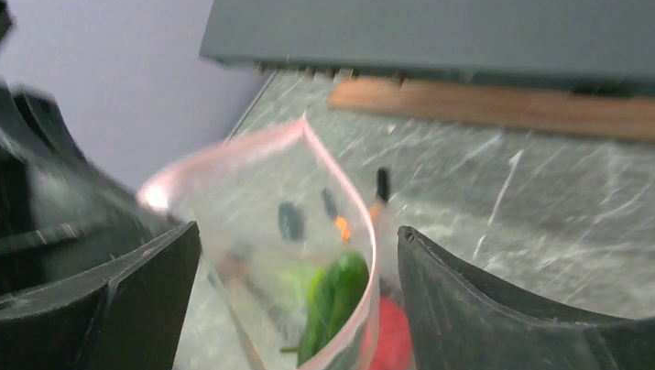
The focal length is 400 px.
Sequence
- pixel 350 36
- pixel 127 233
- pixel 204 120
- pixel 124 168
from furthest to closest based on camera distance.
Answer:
pixel 204 120, pixel 124 168, pixel 350 36, pixel 127 233

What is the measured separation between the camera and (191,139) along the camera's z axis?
0.77 m

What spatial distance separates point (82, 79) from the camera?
0.61 meters

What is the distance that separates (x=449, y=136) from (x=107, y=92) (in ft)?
1.78

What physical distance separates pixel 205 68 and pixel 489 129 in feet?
1.74

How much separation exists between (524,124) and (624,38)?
273mm

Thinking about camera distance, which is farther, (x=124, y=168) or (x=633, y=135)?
(x=124, y=168)

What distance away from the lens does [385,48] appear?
29.4 centimetres

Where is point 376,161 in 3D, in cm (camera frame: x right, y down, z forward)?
(6.8, -3.3, 55.7)

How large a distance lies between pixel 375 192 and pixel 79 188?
0.41 metres

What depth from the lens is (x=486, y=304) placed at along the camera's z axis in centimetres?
7.7

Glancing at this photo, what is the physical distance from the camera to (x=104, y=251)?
0.513 feet

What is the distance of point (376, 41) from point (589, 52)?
13.8 centimetres

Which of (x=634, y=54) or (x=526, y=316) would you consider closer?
(x=526, y=316)

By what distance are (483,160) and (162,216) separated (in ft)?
1.34

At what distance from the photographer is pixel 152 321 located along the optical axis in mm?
105

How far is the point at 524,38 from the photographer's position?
0.781 feet

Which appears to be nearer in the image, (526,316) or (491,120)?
(526,316)

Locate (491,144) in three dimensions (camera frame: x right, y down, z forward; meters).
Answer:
(0.197, -0.049, 0.487)

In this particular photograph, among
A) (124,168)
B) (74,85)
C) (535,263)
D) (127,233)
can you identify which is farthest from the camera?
(124,168)

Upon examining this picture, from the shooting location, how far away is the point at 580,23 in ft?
0.73

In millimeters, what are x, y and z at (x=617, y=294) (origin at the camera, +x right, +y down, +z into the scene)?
(248, 94, 347)

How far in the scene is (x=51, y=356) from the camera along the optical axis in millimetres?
64
